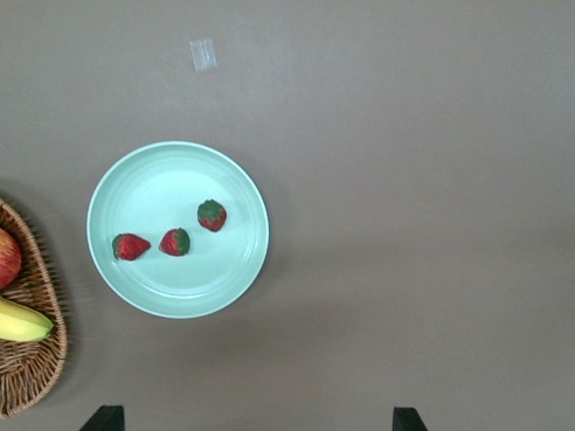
Could you estimate how far the point at (219, 77) is from the camera? No need to be exact. -> 51 centimetres
how about the plate located at (163, 183), is it farther than 79 centimetres from the camera
Return a boolean. -> False
Tell me if the point at (394, 13) is nearer to the camera than 90 centimetres. Return a boolean. -> True
